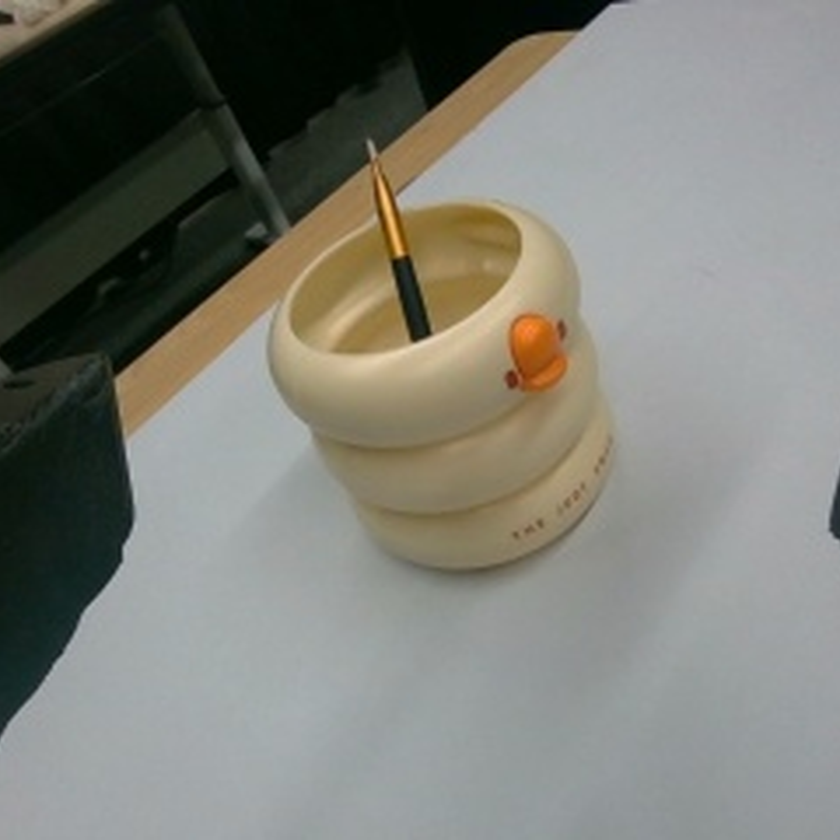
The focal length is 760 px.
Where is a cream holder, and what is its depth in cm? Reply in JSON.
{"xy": [460, 421], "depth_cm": 21.6}
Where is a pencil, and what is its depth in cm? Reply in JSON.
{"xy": [407, 288], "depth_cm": 26.7}
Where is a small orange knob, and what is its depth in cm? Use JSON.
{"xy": [537, 355], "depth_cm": 21.0}
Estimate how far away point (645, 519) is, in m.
0.26
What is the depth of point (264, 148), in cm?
256.9
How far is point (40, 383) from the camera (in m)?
0.08
